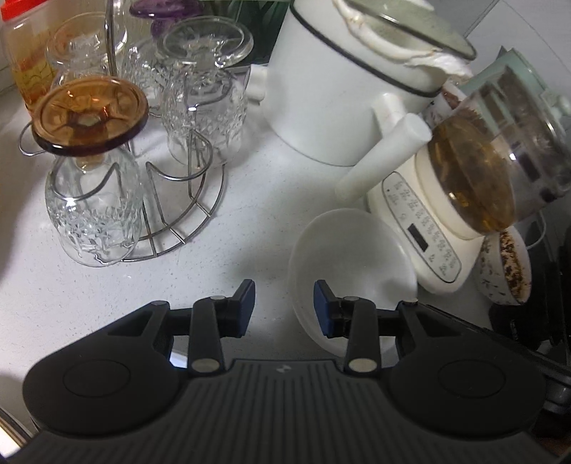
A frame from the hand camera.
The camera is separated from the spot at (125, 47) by 12.4 centimetres.
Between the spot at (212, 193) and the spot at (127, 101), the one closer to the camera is the spot at (127, 101).
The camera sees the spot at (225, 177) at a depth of 25.1 centimetres.
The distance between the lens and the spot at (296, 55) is 20.0 centimetres.
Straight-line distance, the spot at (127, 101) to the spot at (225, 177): 15.3 centimetres.
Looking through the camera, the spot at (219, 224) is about 23.2 centimetres away.
